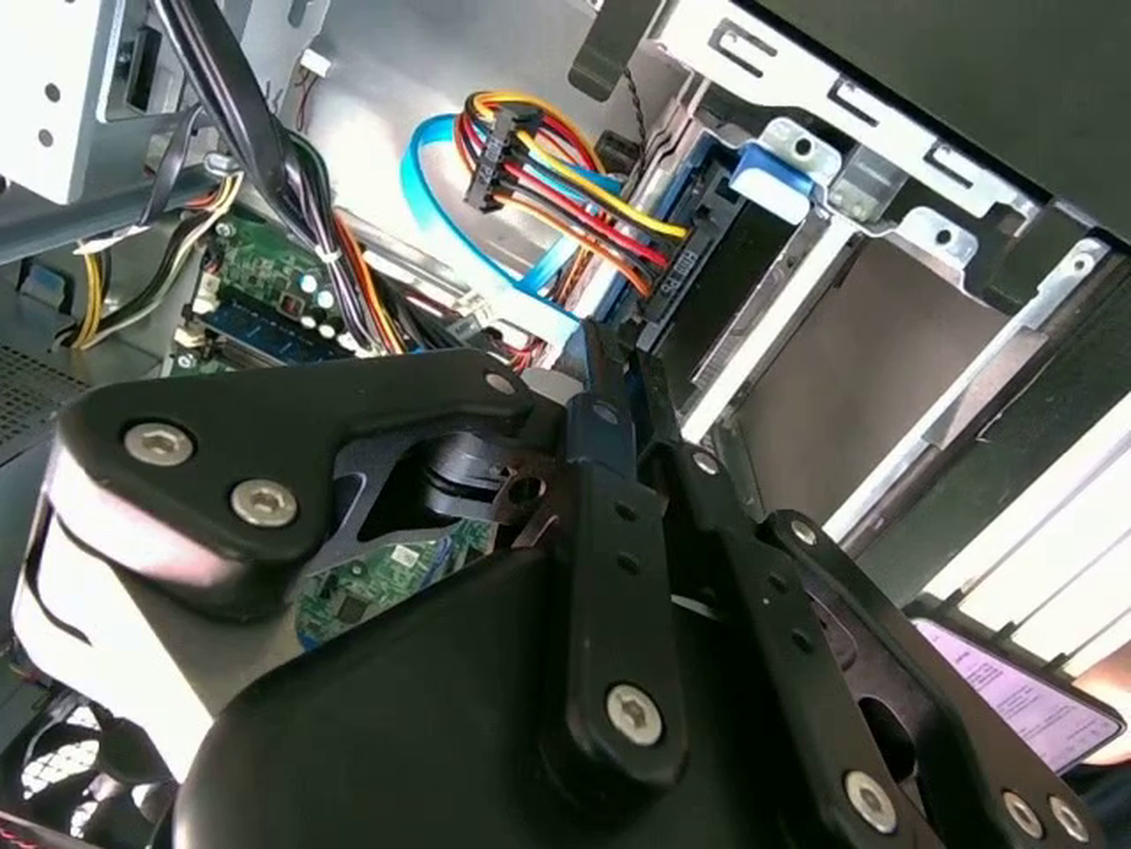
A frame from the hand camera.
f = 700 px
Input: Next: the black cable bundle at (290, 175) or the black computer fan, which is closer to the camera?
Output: black cable bundle
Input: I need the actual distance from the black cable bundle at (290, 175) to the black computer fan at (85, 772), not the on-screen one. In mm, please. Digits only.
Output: 284
